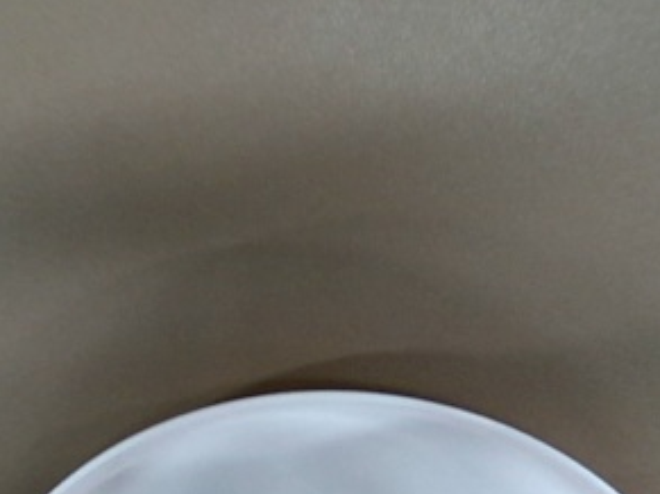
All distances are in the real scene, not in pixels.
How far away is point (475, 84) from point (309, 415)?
0.082 metres

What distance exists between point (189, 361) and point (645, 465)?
0.111 m

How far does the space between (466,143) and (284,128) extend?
0.129ft

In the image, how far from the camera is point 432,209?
196 millimetres

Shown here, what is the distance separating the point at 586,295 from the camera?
198mm

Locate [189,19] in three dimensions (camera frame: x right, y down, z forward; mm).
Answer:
(-30, -48, 190)

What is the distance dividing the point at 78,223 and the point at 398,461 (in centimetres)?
9.1

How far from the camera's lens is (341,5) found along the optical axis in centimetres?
18.9

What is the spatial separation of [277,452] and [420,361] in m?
0.039

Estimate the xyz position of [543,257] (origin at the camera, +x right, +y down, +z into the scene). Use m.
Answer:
(0.048, 0.003, 0.197)

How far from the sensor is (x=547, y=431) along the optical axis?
0.673 ft

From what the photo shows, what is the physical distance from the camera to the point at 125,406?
207 millimetres

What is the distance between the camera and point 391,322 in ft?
0.660

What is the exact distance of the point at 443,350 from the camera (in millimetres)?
202

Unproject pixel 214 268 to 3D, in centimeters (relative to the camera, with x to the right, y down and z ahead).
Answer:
(-2.6, 0.5, 20.0)

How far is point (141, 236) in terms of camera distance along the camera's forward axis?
0.654ft

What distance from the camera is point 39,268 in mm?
201

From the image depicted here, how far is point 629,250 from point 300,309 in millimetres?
75
